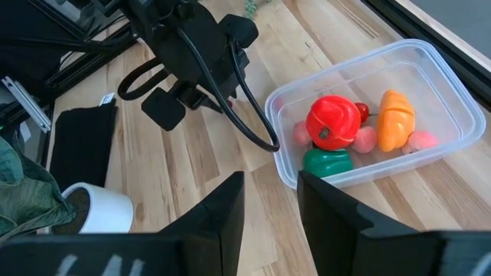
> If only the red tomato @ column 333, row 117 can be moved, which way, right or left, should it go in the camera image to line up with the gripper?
left
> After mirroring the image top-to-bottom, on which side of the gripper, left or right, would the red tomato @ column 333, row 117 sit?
right
